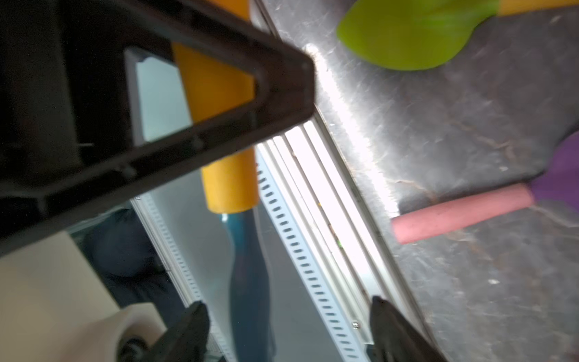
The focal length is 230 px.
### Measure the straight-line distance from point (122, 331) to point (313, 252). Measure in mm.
approximately 261 mm

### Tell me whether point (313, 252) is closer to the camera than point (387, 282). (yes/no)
no

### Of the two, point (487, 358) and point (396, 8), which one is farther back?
point (487, 358)

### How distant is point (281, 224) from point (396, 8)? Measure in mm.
approximately 264 mm

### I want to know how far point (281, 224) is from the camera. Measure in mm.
approximately 343 mm

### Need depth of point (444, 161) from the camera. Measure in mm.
approximately 210 mm

